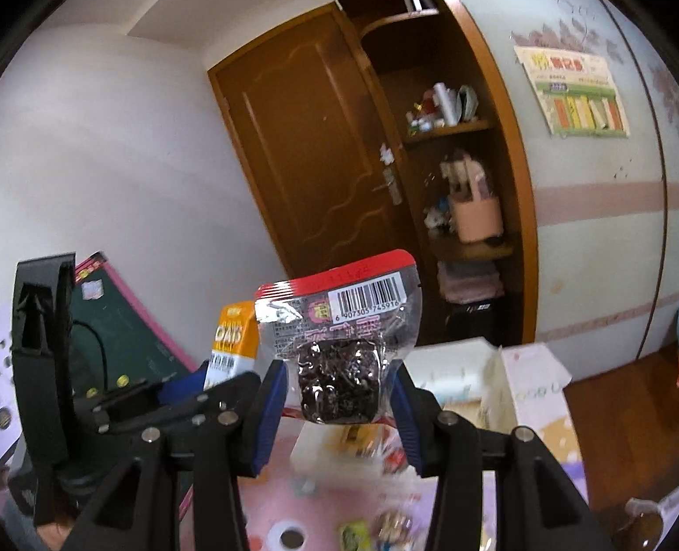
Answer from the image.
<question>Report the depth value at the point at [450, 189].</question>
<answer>123.0cm</answer>
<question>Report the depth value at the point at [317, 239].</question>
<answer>160.4cm</answer>
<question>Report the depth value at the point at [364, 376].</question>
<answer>11.2cm</answer>
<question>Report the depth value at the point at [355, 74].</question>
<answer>112.2cm</answer>
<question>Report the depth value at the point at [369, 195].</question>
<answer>140.5cm</answer>
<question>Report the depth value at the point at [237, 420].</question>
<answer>7.1cm</answer>
